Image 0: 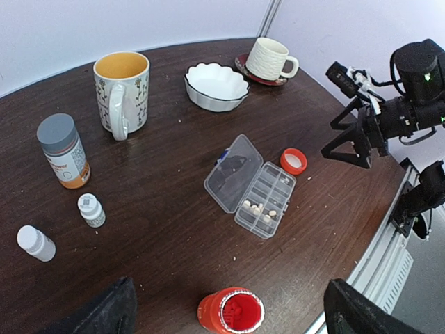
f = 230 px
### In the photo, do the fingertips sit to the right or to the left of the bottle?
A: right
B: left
A

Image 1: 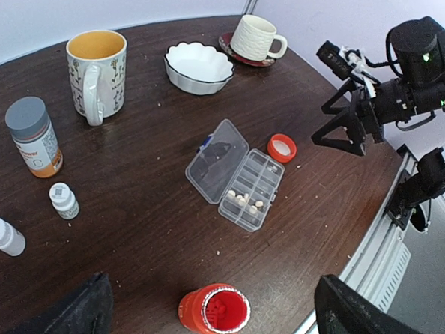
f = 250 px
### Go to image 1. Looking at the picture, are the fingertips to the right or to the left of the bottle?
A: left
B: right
B

